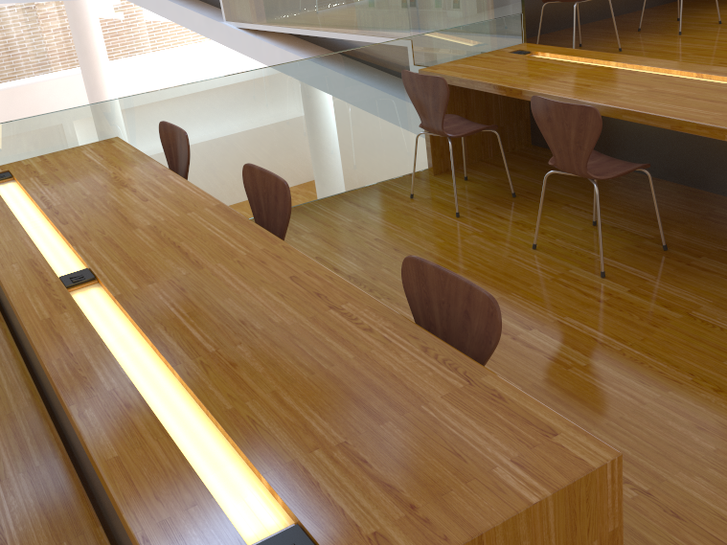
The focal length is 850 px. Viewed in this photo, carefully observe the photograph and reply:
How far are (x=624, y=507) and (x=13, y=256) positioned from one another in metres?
1.98

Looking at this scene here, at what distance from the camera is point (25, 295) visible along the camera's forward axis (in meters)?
2.42

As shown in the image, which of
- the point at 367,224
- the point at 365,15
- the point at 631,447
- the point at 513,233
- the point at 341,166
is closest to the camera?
the point at 631,447

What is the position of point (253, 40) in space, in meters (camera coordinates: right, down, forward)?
(-0.99, -2.09, 7.58)

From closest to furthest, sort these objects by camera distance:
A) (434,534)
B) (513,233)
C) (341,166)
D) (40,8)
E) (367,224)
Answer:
(434,534) < (513,233) < (367,224) < (341,166) < (40,8)

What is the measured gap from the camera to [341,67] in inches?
176

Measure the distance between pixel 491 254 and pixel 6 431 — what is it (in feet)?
6.98

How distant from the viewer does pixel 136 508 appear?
150cm

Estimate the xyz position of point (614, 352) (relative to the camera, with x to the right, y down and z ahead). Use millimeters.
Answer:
(850, 272, 2883)

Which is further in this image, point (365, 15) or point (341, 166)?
point (365, 15)

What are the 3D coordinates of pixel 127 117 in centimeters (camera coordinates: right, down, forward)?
(-113, -75, 406)

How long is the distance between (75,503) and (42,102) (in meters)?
13.2

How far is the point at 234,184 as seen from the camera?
4.41 m

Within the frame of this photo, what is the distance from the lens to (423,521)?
54.3 inches

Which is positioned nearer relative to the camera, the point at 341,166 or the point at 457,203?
the point at 457,203

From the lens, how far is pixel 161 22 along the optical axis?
48.6 feet

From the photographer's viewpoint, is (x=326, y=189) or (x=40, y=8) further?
(x=40, y=8)

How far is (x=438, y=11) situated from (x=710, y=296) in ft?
9.91

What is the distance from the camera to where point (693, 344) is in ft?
9.41

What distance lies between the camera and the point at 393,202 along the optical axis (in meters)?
4.49

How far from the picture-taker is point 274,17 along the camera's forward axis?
7.21 m

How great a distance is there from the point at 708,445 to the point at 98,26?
1180cm

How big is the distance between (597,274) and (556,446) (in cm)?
204
